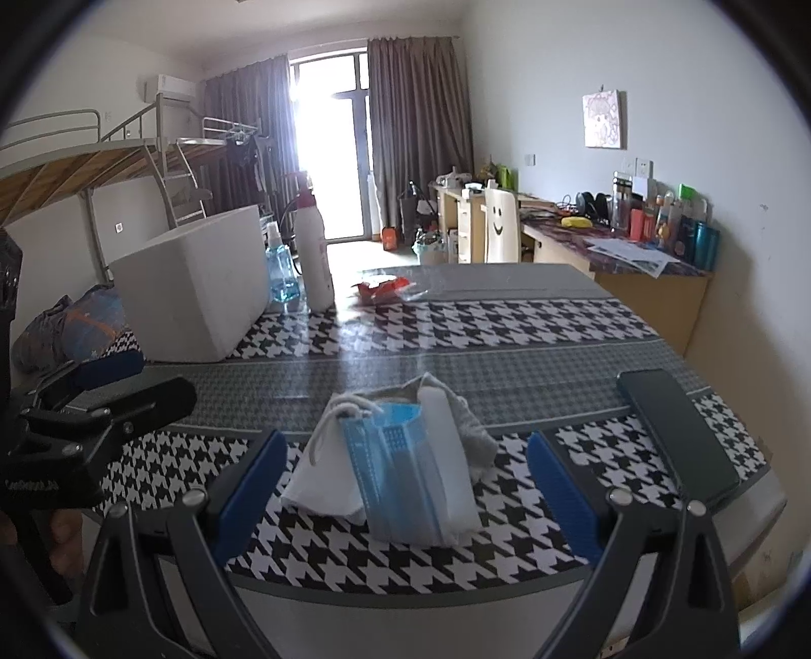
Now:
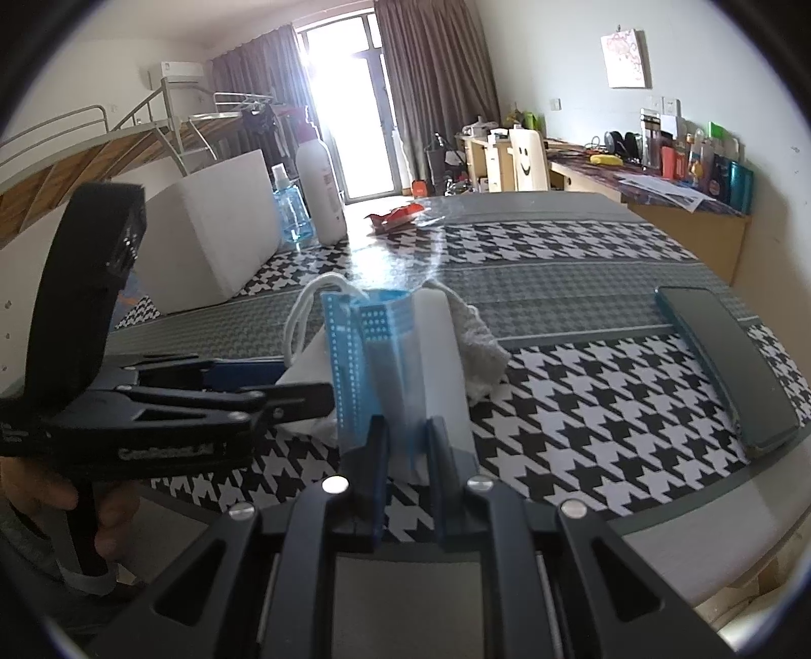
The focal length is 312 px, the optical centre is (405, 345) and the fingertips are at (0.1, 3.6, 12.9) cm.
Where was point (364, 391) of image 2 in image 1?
[385, 487]
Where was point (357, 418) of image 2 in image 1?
[380, 506]
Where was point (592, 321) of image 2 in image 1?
[561, 407]
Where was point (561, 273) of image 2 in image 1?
[536, 360]
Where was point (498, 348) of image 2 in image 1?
[488, 438]
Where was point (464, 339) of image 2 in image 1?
[462, 431]
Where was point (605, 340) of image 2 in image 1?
[572, 425]
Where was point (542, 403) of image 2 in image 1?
[521, 482]
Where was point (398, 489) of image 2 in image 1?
[414, 554]
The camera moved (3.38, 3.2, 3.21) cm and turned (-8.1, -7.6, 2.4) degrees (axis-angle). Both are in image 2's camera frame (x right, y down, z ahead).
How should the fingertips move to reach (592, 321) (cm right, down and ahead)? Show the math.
In image 1: (561, 407)
Lens distortion: too large to triangulate
Depth by eye ≈ 19.4 cm
Right of the camera ≈ 13.4 cm
Down from the camera ≈ -1.8 cm
Offset = (right, down, depth) - fingertips = (13.4, -1.8, 19.4) - (0.1, 3.6, 12.9) = (13.3, -5.4, 6.5) cm
Between the fingers? no
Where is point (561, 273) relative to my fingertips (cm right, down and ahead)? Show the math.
In image 1: (536, 360)
Lens distortion: too large to triangulate
Depth by eye ≈ 24.6 cm
Right of the camera ≈ 13.8 cm
Down from the camera ≈ -6.4 cm
Offset = (right, down, depth) - fingertips = (13.8, -6.4, 24.6) - (0.1, 3.6, 12.9) = (13.7, -10.0, 11.7) cm
Between the fingers? no
